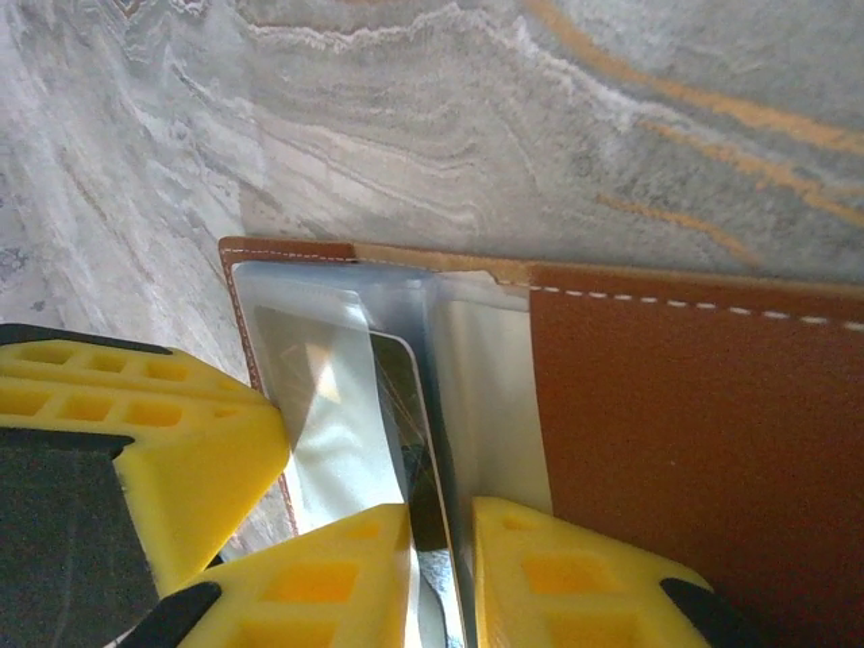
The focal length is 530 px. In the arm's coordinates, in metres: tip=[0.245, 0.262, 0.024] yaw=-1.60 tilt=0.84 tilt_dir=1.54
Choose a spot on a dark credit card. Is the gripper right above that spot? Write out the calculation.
Dark credit card: at (405, 432)
Where the gripper would land: (439, 524)
Gap right in the image ≈ -0.007 m
Gap up in the image ≈ 0.017 m
Image right, in the arm's axes = (cos(yaw), sin(yaw)) = (cos(-1.60), sin(-1.60)) = (-0.029, -1.000)
Image up, in the arm's axes = (-sin(yaw), cos(yaw)) = (1.000, -0.029)
Move = gap right × image right + gap up × image up = -0.007 × (-0.029, -1.000) + 0.017 × (1.000, -0.029) = (0.017, 0.007) m
New position = tip + move = (0.245, 0.262) + (0.017, 0.007) = (0.262, 0.269) m
Length of the move = √(0.017² + 0.007²) = 0.018 m
Lined up (within 0.02 m)? 0.018 < 0.02, so yes
